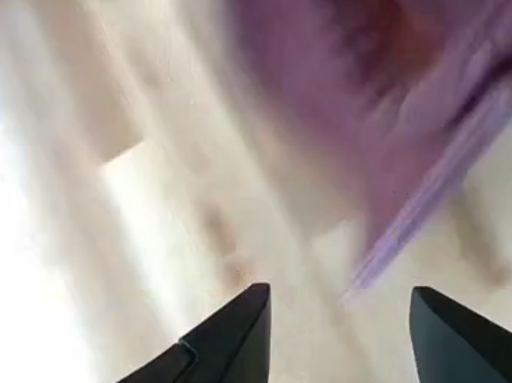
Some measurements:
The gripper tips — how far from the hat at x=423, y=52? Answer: Roughly 170 mm
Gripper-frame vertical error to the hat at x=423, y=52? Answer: 59 mm up
